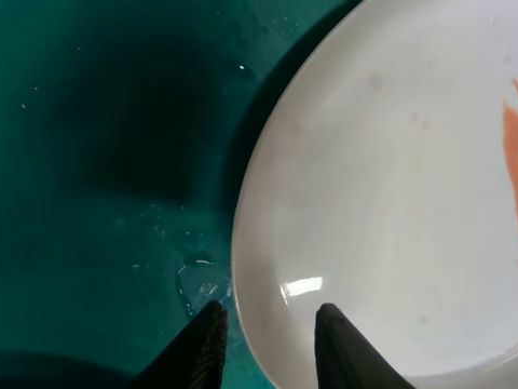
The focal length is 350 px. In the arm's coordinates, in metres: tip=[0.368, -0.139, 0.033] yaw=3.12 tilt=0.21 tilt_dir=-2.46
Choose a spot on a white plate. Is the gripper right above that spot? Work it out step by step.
White plate: pixel (379, 231)
Going straight down, the gripper lands at: (256, 269)
Gap right in the picture ≈ 0.047 m
Gap up in the picture ≈ 0.008 m
Picture right, in the arm's axes = (cos(yaw), sin(yaw)) = (cos(3.12), sin(3.12)) = (-1.000, 0.022)
Picture up, in the arm's axes = (-sin(yaw), cos(yaw)) = (-0.022, -1.000)
Move = gap right × picture right + gap up × picture up = 0.047 × (-1.000, 0.022) + 0.008 × (-0.022, -1.000) = (-0.047, -0.007) m
Goal = tip + move = (0.368, -0.139) + (-0.047, -0.007) = (0.321, -0.146) m
Length of the move = √((-0.047)² + (-0.007)²) = 0.048 m
Lined up (within 0.02 m)? 0.048 ≥ 0.02, so no
